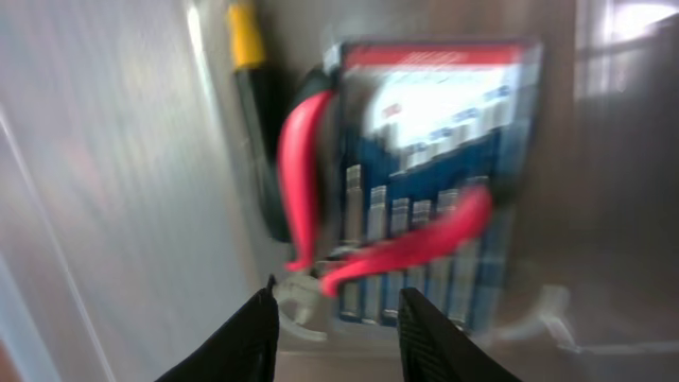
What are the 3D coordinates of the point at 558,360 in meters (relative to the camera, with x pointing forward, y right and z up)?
(0.176, 0.115, -0.088)

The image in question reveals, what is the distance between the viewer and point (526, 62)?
0.446ft

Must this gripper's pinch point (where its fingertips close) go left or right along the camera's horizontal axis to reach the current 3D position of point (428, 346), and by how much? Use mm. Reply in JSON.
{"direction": "right", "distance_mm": 18}

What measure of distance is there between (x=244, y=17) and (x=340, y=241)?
0.324 feet

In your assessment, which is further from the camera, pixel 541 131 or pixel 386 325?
pixel 386 325

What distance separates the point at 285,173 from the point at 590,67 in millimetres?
126

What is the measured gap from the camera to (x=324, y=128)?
14.3cm

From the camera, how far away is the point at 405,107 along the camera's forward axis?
0.133m

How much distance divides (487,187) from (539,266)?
0.057m

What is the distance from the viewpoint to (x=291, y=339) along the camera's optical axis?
0.199m

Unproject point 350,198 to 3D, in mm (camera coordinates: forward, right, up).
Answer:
(147, 6, -4)

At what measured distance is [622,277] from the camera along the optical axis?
0.158 meters

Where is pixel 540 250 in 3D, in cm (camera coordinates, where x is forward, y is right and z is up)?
(16.0, 9.5, -2.9)

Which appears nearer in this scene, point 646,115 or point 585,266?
point 646,115

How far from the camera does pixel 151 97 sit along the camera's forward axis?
0.548ft

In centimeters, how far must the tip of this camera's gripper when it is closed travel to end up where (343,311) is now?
9.5

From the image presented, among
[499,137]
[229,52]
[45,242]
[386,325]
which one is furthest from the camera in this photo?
[45,242]

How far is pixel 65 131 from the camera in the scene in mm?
180

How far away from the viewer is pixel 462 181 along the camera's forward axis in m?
0.136

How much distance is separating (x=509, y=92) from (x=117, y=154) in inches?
7.43

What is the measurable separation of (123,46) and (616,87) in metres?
0.215

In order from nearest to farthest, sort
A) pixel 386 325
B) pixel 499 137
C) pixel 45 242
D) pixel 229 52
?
pixel 499 137
pixel 229 52
pixel 386 325
pixel 45 242

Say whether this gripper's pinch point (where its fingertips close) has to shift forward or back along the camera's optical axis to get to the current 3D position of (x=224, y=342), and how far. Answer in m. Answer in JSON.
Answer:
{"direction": "back", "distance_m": 0.029}

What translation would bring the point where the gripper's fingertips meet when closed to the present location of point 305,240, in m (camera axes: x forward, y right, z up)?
(0.043, -0.012, 0.015)

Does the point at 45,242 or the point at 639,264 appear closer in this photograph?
the point at 639,264

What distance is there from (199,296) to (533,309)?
0.180 meters

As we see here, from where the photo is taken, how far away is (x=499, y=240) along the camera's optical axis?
0.161 m
